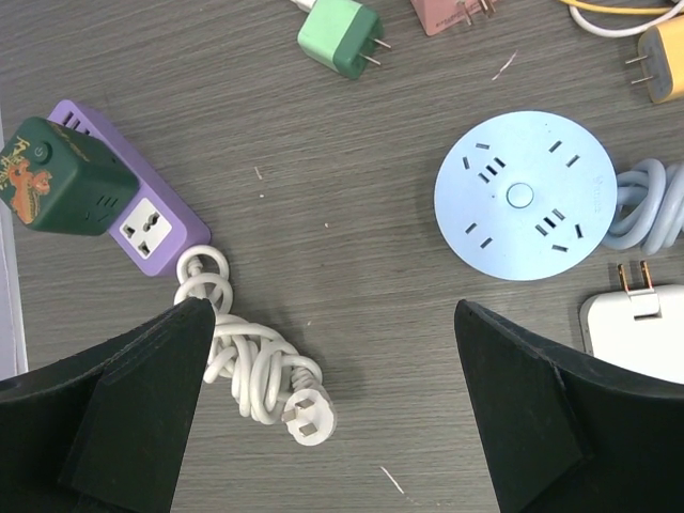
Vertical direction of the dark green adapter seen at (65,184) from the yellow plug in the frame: down
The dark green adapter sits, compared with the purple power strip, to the left in the photo.
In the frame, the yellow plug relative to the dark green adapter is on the right.
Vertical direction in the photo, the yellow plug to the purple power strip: down.
